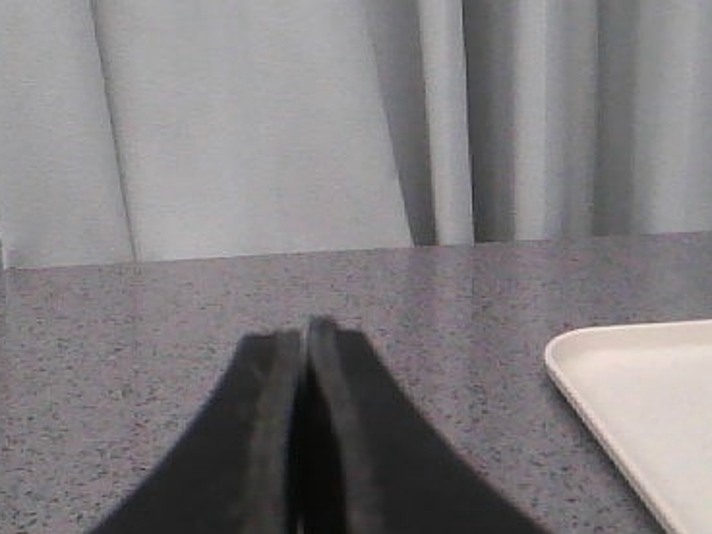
closer to viewer point (329,163) vs point (231,380): Point (231,380)
measured depth of point (335,117): 63 centimeters
camera range to point (581,529): 33 centimeters
direct distance point (130,403)–point (335,117): 27 centimeters
point (130,403) z distance from camera: 43 centimeters
